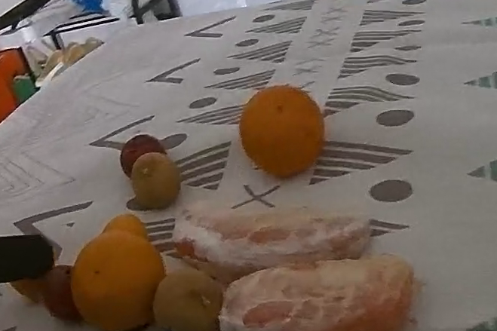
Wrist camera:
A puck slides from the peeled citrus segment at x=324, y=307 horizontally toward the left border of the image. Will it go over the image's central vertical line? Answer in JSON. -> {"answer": "yes"}
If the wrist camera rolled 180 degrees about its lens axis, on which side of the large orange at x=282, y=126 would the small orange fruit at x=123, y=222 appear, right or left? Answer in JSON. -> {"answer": "right"}
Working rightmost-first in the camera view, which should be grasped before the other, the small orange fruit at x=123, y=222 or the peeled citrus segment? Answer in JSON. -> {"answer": "the peeled citrus segment"}
